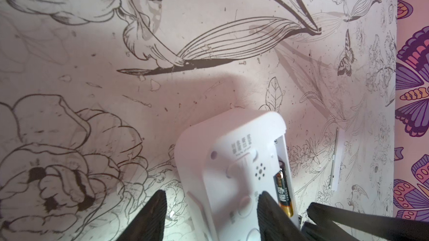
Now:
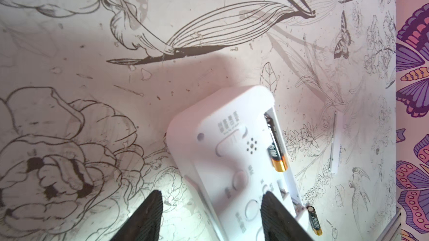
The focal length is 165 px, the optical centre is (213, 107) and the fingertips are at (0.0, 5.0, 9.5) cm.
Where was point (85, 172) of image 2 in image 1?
[88, 184]
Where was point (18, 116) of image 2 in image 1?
[23, 123]
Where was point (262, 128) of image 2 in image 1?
[271, 154]
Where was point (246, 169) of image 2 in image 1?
[252, 195]
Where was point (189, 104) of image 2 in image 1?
[199, 118]
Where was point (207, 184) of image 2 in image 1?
[212, 205]
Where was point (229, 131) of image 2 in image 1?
[241, 154]
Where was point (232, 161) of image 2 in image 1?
[240, 184]
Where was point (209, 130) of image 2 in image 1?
[223, 150]
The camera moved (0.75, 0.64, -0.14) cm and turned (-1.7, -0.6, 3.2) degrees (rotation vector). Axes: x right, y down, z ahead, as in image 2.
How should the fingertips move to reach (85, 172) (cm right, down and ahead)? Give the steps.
In image 1: (88, 184)
Lens distortion: small, but non-square pixels can throw off triangulation
Estimated depth ≈ 10.0 cm
Right of the camera ≈ -7.7 cm
Down from the camera ≈ 3.7 cm
Offset = (right, down, depth) - fingertips = (-7.7, 3.7, 10.0) - (0.0, 5.0, 9.5) = (-7.7, -1.3, 0.5) cm
Would the fingertips close on that exact spot? no
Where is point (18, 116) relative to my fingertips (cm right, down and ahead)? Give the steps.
In image 1: (23, 123)
Lens distortion: small
Corrected for the turn = (23, 123) rotated by (1.7, 0.6, -3.2) degrees = (29, 128)
Disparity in y = 128 - 116 = 12 px
Pixels from centre = 128 - 107 = 21 px
Depth = (focal length · move down - pixels from centre · move ahead) / disparity = (165 · 0.64 - 21 · (-0.14)) / 12 = (105.6 - (-2.94)) / 12 = 108.54 / 12 = 9.0 cm
Right of the camera = (x - centre x) · depth / focal length = (18 - 213) · 9.0 / 165 = -10.6 cm
Down from the camera = (y - centre y) · depth / focal length = (116 - 107) · 9.0 / 165 = 0.5 cm
Offset = (right, down, depth) - fingertips = (-10.6, 0.5, 9.0) - (0.0, 5.0, 9.5) = (-10.6, -4.5, -0.5) cm
Would the fingertips close on that exact spot? no
